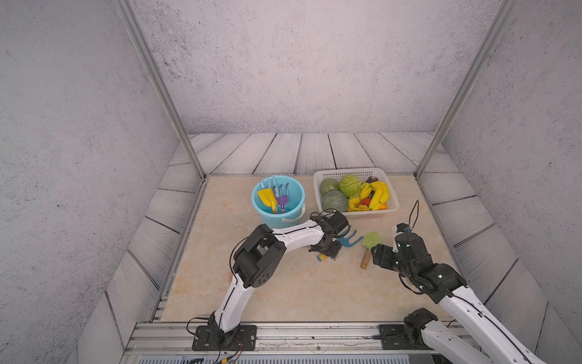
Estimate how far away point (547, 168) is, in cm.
62.1
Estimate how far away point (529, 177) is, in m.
0.672
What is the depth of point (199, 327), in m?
0.759
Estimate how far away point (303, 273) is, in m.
0.894
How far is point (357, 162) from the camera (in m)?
1.209
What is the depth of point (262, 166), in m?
1.237
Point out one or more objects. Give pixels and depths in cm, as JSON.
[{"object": "smooth green melon", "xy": [328, 183], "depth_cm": 109.2}, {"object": "yellow banana bunch", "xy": [381, 195], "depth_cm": 98.8}, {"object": "yellow bell pepper", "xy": [354, 202], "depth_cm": 104.7}, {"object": "green cabbage", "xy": [350, 184], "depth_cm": 100.7}, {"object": "aluminium front rail", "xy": [140, 337], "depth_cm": 76.9}]
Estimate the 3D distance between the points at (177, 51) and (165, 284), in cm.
88.0
